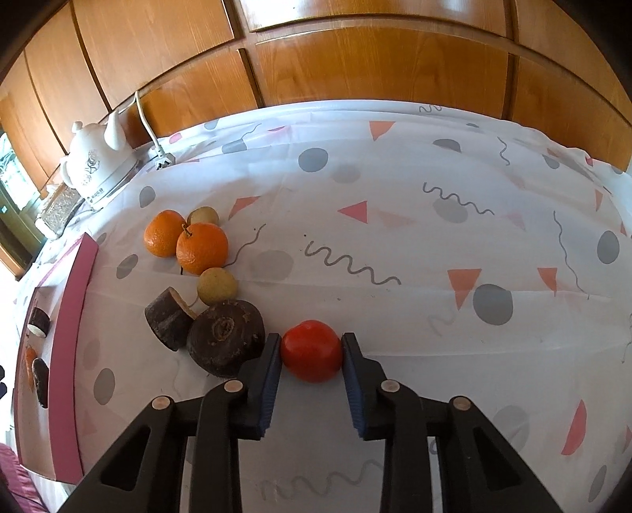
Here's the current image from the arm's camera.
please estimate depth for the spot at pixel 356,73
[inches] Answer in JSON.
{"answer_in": 9.7}
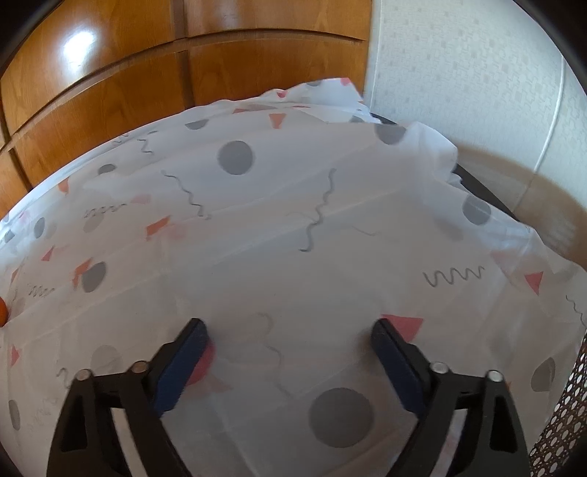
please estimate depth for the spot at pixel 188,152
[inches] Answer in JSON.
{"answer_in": 7.1}
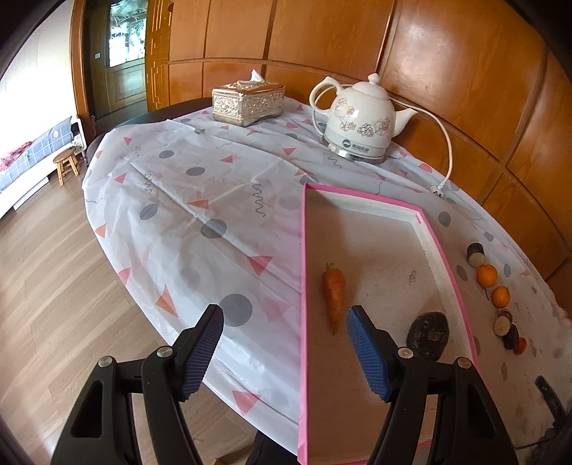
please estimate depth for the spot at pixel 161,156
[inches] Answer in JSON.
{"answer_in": 13.5}
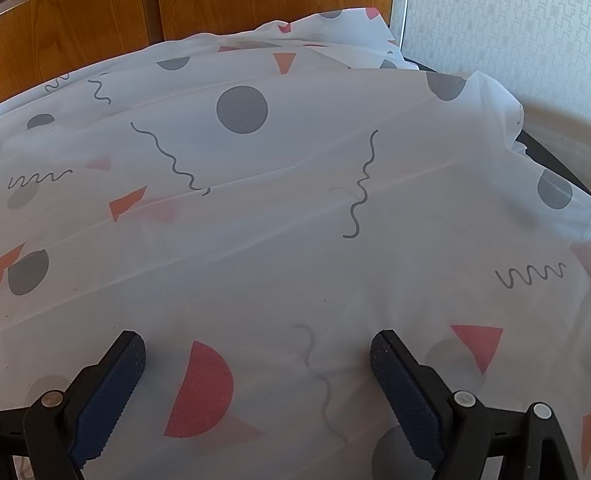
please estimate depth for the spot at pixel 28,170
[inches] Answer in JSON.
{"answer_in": 7.0}
